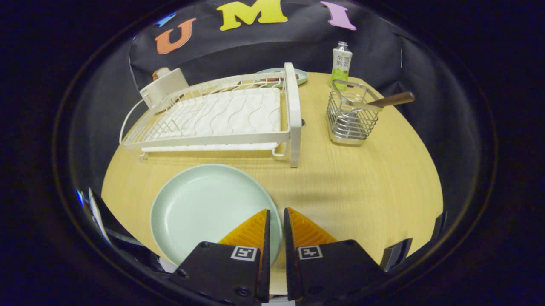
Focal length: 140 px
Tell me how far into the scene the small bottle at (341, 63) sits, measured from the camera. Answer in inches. 10.8 inches
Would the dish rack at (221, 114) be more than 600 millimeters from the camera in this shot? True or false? False
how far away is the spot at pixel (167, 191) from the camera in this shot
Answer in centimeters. 15.9 centimeters
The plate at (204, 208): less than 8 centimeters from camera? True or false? False
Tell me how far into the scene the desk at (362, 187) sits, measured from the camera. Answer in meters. 0.170 meters
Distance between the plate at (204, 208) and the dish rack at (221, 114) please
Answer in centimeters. 24.7 centimeters
